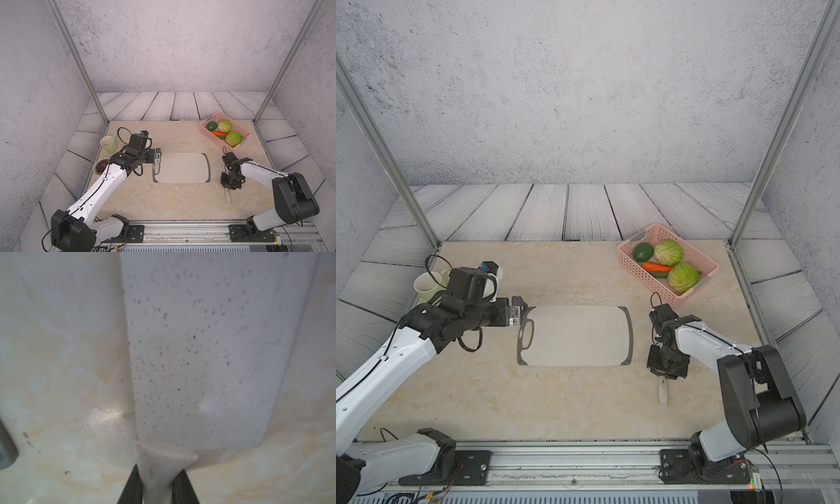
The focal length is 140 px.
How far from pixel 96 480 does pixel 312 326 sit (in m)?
0.14

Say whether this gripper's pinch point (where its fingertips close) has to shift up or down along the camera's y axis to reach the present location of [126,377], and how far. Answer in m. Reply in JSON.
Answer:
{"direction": "up", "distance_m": 0.053}

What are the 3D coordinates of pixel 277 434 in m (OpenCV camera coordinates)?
(0.060, 0.030, 0.084)

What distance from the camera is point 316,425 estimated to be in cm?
8.2

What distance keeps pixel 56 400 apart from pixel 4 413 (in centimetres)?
3.4

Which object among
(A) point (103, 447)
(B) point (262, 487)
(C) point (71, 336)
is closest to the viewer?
(C) point (71, 336)

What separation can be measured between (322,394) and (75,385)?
119 mm

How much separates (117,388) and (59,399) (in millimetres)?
32

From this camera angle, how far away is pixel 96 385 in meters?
0.07

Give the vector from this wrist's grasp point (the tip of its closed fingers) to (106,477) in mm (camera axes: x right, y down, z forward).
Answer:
(-35, 12, 1)

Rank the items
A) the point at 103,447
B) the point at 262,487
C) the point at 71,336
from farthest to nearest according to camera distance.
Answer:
the point at 262,487, the point at 103,447, the point at 71,336

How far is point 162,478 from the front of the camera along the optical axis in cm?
7.3

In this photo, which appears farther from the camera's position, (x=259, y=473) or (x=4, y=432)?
(x=259, y=473)

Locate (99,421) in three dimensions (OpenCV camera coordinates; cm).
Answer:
(-3.8, 2.2, 7.4)

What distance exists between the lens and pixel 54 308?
0.05 meters

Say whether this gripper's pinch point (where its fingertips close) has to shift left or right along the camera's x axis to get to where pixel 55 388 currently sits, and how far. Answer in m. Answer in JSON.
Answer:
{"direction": "left", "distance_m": 0.048}

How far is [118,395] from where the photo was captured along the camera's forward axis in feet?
0.23

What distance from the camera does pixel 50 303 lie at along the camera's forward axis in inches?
2.03

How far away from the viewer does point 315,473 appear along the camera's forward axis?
0.10 meters

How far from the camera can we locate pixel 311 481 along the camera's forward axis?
0.10 metres

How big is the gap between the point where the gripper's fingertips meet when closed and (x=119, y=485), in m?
0.03

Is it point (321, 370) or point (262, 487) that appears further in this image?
point (262, 487)

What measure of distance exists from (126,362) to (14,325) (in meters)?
0.05

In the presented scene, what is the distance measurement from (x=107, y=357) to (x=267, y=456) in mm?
106

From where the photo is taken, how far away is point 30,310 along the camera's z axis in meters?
0.05

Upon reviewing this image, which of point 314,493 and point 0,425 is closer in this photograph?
point 0,425

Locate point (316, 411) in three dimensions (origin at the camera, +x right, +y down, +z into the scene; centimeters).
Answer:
(7.5, 1.6, 7.8)
